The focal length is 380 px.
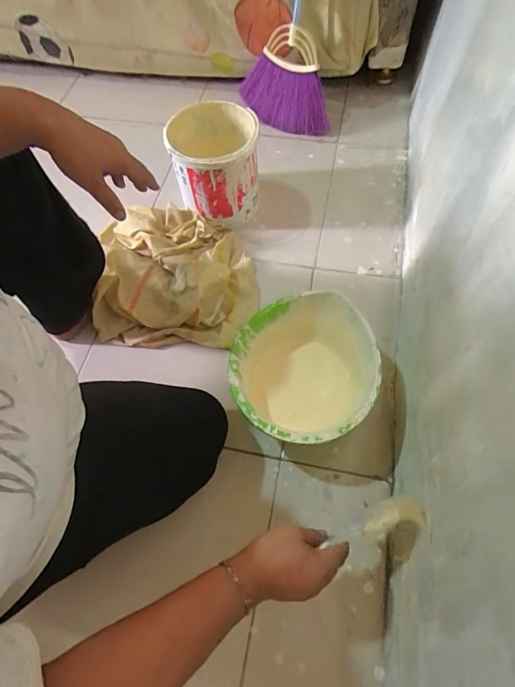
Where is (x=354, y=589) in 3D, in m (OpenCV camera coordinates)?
(0.141, 0.357, 0.558)

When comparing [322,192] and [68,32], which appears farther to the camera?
[68,32]

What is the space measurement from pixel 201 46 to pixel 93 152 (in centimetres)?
96.9

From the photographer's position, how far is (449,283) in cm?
52.4

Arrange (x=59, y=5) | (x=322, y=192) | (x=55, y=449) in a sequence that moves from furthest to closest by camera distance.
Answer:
(x=59, y=5)
(x=322, y=192)
(x=55, y=449)

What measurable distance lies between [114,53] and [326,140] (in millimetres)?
725

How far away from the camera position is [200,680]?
520 mm

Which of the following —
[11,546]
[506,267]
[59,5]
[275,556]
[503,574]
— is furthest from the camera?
[59,5]

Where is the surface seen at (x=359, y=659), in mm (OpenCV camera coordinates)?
(138, 425, 517)

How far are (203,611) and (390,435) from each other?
421mm

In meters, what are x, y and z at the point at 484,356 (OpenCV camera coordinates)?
(0.230, 0.014, 0.389)

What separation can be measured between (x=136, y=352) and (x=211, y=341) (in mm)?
156

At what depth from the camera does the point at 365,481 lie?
62.6 cm

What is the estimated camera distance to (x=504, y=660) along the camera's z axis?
0.898 ft

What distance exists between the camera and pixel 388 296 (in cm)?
80.7

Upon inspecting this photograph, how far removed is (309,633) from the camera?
534 millimetres

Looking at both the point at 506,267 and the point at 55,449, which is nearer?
the point at 55,449

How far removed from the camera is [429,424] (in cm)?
52.8

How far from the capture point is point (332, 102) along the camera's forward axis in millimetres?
1209

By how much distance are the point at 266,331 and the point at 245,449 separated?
0.209 meters

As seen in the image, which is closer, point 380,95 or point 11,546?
point 11,546

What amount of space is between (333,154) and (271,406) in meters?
0.744

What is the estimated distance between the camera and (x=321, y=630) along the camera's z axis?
1.753 ft
